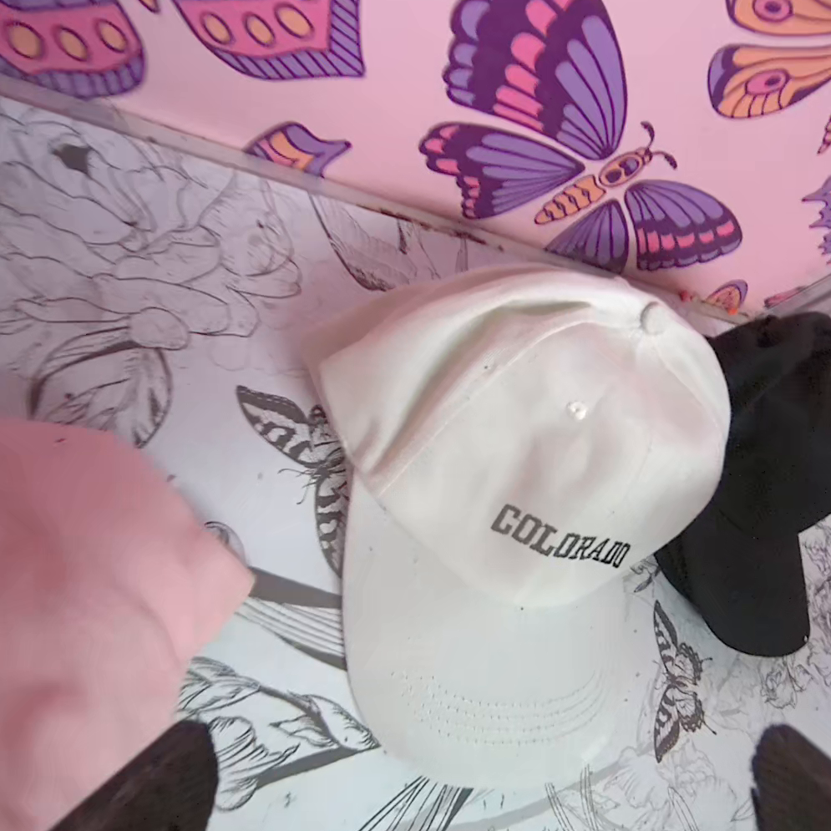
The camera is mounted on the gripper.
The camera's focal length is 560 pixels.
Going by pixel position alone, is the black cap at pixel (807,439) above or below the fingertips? above
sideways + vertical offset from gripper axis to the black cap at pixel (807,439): 8 in right; 3 in down
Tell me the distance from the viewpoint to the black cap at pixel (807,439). approx. 13 in
